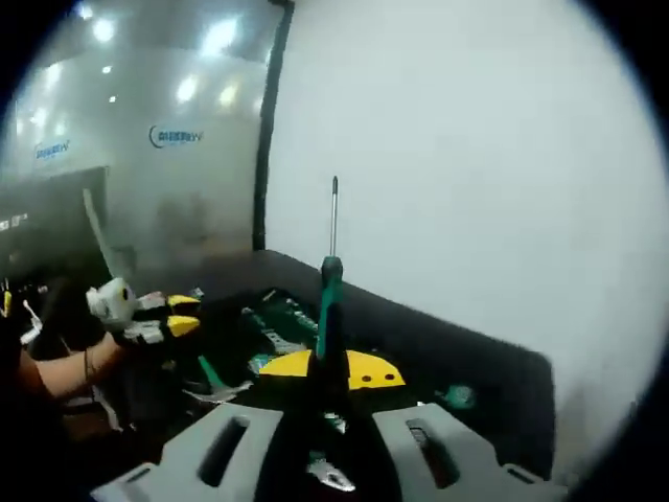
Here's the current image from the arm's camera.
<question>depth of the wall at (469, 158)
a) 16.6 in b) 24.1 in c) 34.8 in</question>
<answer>a)</answer>
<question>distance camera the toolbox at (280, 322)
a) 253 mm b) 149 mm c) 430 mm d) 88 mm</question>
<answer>c)</answer>
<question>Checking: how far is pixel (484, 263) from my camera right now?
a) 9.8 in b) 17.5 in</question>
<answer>b)</answer>
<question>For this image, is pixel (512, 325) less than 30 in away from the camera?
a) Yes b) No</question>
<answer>a)</answer>
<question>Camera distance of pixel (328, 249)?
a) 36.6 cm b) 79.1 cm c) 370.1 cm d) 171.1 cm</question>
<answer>b)</answer>
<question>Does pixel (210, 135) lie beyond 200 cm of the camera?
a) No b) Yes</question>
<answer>a)</answer>
